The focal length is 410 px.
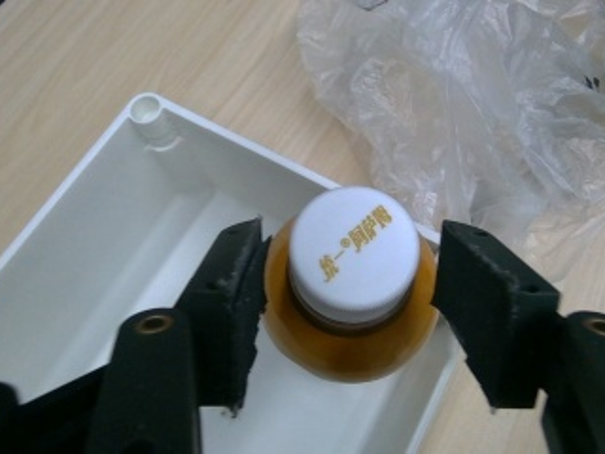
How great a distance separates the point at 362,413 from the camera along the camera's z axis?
0.230 meters

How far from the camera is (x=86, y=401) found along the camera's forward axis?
0.213 feet

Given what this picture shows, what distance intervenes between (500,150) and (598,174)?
4.9 centimetres

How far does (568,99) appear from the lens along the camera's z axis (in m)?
0.217

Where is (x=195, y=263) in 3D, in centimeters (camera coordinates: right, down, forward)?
(-6.8, 2.4, 26.7)

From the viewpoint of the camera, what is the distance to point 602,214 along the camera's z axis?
20.5cm

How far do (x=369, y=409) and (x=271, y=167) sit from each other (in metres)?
0.146

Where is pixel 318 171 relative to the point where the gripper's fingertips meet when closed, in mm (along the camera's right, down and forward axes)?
(-2, -46, 172)

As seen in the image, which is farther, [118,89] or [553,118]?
[118,89]

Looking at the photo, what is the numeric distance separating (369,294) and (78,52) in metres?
0.362

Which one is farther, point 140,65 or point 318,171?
point 140,65

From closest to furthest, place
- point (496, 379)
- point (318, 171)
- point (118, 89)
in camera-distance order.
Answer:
1. point (496, 379)
2. point (318, 171)
3. point (118, 89)

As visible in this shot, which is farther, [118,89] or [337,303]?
[118,89]

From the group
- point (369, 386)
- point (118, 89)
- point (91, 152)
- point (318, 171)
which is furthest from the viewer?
point (118, 89)

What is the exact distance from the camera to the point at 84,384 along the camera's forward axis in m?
0.065

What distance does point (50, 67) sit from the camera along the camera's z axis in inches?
13.19

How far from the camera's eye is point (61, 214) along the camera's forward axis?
207 millimetres

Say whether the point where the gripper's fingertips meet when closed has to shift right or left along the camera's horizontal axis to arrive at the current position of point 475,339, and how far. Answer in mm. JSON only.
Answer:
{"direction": "right", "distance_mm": 21}

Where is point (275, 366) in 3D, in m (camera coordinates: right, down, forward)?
(-0.016, 0.082, 0.243)

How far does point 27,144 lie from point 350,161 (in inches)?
9.48

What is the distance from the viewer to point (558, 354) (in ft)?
0.218

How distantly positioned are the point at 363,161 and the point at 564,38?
0.448 feet

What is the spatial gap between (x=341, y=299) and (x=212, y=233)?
0.209 m

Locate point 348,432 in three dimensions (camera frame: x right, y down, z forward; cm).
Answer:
(2.6, 11.5, 22.8)

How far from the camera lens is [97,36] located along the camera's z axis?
0.342 meters

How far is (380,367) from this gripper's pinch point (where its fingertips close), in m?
0.031

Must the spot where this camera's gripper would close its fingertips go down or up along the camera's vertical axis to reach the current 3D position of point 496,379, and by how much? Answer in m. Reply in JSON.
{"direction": "down", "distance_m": 0.020}
